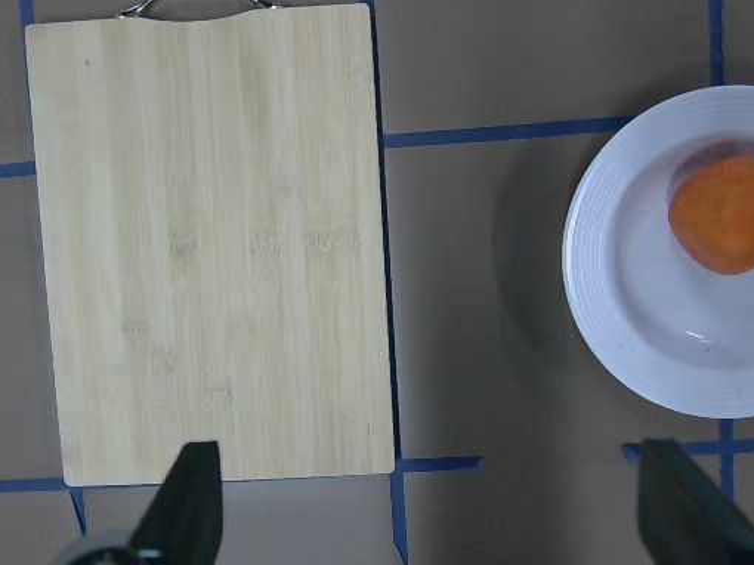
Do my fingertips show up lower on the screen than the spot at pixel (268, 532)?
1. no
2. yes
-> 1
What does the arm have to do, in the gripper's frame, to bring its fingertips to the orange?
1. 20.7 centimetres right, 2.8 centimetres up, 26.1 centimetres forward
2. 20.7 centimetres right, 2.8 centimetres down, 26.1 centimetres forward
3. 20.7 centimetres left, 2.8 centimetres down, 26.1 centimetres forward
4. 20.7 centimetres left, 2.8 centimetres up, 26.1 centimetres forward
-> 1
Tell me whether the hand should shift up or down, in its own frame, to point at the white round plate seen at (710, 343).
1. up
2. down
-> 2
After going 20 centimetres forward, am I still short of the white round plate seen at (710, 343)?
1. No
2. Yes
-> 2
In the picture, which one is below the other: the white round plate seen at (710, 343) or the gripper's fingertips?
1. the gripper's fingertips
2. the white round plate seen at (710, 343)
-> 1
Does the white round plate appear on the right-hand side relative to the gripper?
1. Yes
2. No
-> 1
